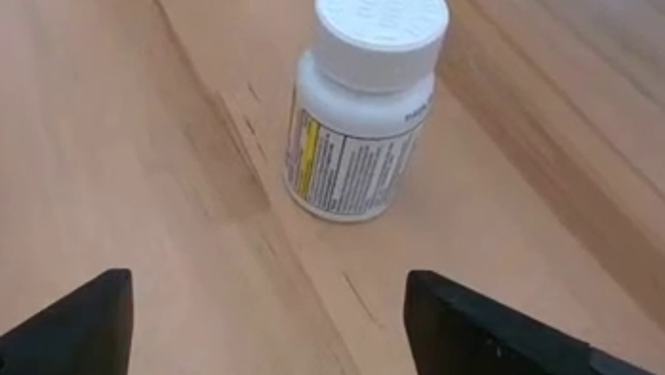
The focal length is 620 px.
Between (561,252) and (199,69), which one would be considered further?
(199,69)

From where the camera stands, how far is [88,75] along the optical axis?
298 millimetres

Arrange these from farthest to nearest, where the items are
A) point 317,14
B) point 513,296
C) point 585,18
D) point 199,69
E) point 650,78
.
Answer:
point 585,18
point 650,78
point 199,69
point 513,296
point 317,14

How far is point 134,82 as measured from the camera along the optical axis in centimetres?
29.9

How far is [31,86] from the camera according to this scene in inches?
11.36

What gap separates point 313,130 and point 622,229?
0.144 metres

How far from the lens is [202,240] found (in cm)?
25.2

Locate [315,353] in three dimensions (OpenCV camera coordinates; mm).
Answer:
(-7, 61, 231)

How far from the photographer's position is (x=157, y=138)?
0.280m

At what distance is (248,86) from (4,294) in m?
0.151

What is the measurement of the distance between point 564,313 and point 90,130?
0.216 meters

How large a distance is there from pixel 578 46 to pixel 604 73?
2.2 cm

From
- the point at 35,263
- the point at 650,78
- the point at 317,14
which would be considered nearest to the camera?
the point at 317,14

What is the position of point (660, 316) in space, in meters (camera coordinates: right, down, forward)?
(0.123, 0.050, 0.262)

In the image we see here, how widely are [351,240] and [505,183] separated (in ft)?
0.254

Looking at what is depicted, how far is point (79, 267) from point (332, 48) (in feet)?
0.431

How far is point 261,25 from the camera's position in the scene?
0.334m

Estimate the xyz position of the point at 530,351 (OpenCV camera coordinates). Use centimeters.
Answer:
(2.3, 2.0, 7.9)

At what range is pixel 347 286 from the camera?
249 millimetres

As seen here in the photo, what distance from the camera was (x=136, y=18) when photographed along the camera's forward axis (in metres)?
0.327

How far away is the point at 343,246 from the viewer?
10.23 inches

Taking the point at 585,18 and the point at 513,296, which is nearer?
the point at 513,296
